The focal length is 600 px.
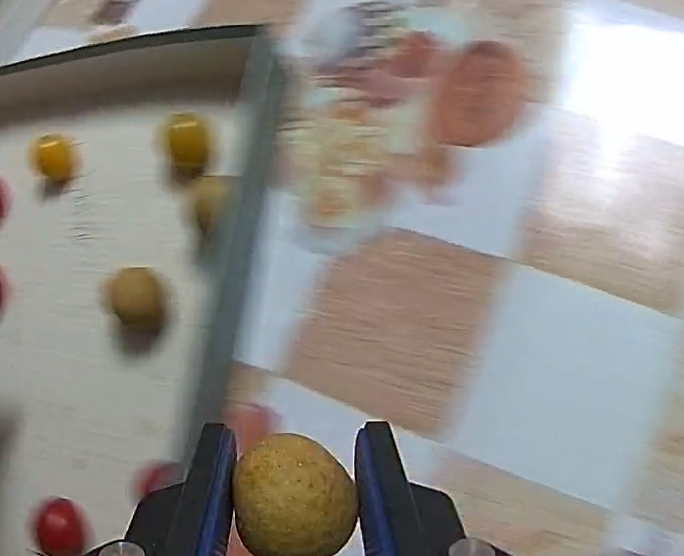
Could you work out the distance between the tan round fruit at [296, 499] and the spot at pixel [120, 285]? About 14.0 cm.
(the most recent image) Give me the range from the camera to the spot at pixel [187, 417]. About 18.5 cm.
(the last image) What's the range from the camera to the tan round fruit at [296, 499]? About 9.9 cm.
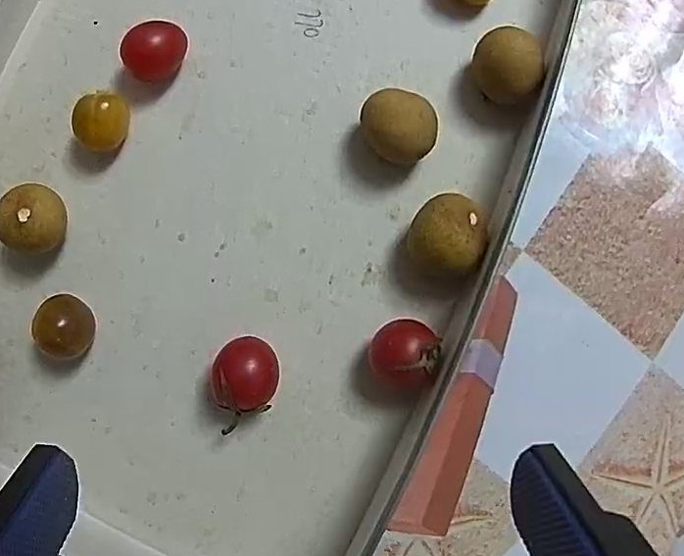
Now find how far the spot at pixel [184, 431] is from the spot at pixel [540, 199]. About 15.0 cm.
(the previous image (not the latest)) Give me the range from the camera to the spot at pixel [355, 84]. About 24.7 cm.
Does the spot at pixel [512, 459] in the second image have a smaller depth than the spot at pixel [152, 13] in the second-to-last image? Yes.
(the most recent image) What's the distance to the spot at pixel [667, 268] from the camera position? About 20.1 cm.
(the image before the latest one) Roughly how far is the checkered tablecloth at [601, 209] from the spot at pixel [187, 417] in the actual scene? About 15.8 cm.
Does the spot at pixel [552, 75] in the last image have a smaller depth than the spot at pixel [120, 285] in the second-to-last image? Yes.
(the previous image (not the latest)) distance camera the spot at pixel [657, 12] About 21.8 cm.
